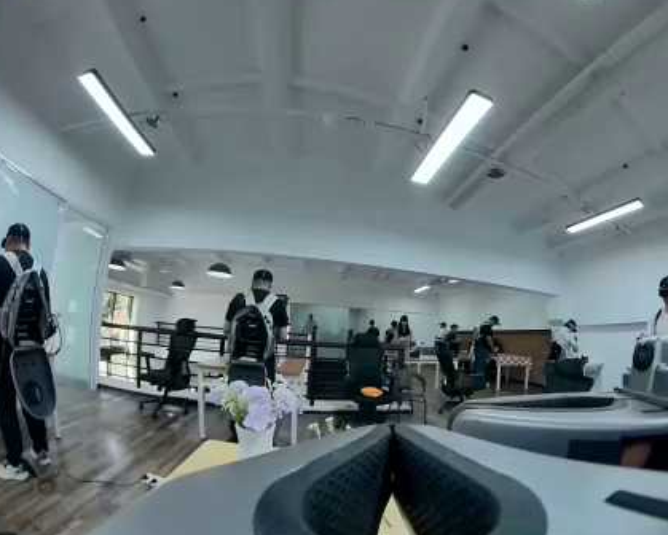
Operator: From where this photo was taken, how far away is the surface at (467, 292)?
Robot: About 572 cm
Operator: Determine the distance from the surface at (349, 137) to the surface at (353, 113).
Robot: About 46 cm
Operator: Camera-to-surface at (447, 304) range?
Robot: About 564 cm
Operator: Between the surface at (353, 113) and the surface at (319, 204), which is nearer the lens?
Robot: The surface at (353, 113)
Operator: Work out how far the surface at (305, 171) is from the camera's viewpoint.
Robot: About 419 cm
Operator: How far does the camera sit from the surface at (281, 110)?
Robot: About 229 cm
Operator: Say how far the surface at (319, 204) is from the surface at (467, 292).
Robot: About 444 cm
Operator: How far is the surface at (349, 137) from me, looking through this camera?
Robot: About 354 cm
